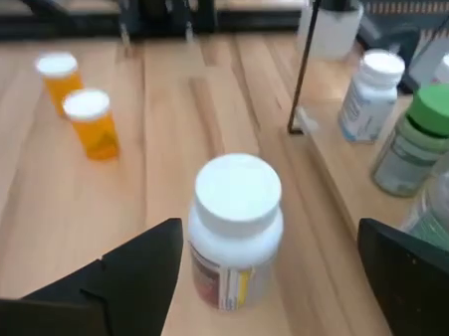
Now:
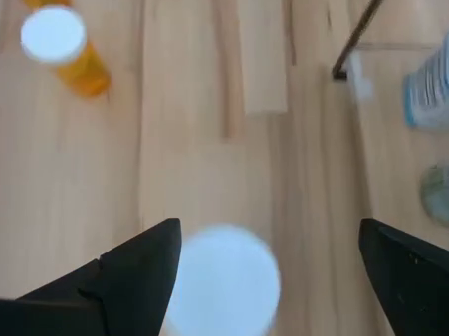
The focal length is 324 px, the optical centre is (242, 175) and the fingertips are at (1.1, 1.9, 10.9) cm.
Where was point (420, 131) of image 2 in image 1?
[358, 143]
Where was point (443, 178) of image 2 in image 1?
[381, 157]
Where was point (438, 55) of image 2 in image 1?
[350, 87]
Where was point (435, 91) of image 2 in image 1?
[355, 106]
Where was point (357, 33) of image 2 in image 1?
[297, 94]
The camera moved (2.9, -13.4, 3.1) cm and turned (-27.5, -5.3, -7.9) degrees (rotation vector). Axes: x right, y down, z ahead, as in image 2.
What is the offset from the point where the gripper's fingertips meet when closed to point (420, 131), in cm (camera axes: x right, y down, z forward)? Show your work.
In image 1: (358, 143)
Lens distortion: small
Corrected for the turn = (358, 143) rotated by (27.5, 5.3, 7.9) degrees = (434, -17)
Shift in y = -17 - 131 = -148 px
Pixels from centre = -17 - 175 = -192 px
Depth = (focal length * move down - pixels from centre * move ahead) / shift = (324 * (-13.4) - (-192) * 3.1) / (-148) = (-4341.6 - (-595.2)) / (-148) = -3746.4 / (-148) = 25.3 cm
Right of the camera = (x - centre x) * depth / focal length = (420 - 242) * 25.3 / 324 = 13.9 cm
Down from the camera = (y - centre y) * depth / focal length = (131 - 175) * 25.3 / 324 = -3.4 cm
From the fingertips = (right, down, depth) - fingertips = (13.9, -3.4, 25.3) - (1.1, 1.9, 10.9) = (12.8, -5.3, 14.4) cm
Would closing now pinch that exact spot? no
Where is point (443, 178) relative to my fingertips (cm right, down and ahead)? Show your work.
In image 1: (381, 157)
Lens distortion: small
Corrected for the turn = (381, 157) rotated by (27.5, 5.3, 7.9) degrees = (456, 5)
Shift in y = 5 - 178 = -173 px
Pixels from centre = 5 - 175 = -170 px
Depth = (focal length * move down - pixels from centre * move ahead) / shift = (324 * (-13.4) - (-170) * 3.1) / (-173) = (-4341.6 - (-527)) / (-173) = -3814.6 / (-173) = 22.0 cm
Right of the camera ≈ 13.8 cm
Down from the camera ≈ 0.2 cm
From the fingertips = (right, down, depth) - fingertips = (13.8, 0.2, 22.0) - (1.1, 1.9, 10.9) = (12.7, -1.7, 11.1) cm
Would closing now pinch that exact spot? no
